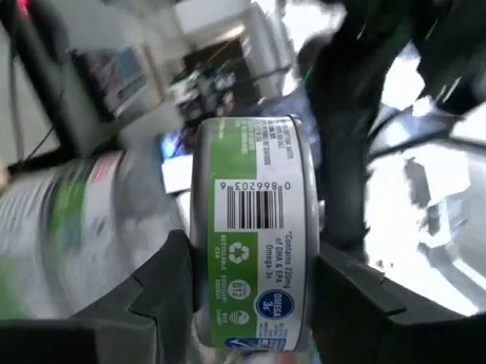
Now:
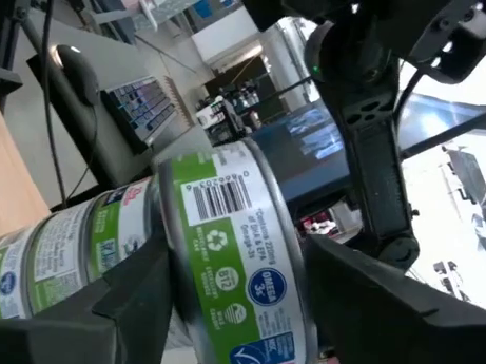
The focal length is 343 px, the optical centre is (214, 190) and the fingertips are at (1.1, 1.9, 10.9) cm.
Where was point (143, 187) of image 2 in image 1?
[112, 167]
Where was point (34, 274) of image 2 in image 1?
out of view
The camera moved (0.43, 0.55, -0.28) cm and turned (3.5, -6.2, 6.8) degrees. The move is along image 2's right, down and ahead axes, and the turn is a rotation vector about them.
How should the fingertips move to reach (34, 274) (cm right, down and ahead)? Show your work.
Same point in image 1: out of view, so can't triangulate
Estimated depth: about 14.4 cm
Right of the camera = (x - centre x) * depth / focal length = (34 - 214) * 14.4 / 343 = -7.6 cm
Down from the camera = (y - centre y) * depth / focal length = (274 - 190) * 14.4 / 343 = 3.5 cm
From the fingertips = (right, down, depth) - fingertips = (-7.6, 3.5, 14.4) - (1.1, 1.9, 10.9) = (-8.7, 1.6, 3.5) cm
Is that point where the fingertips would close? no
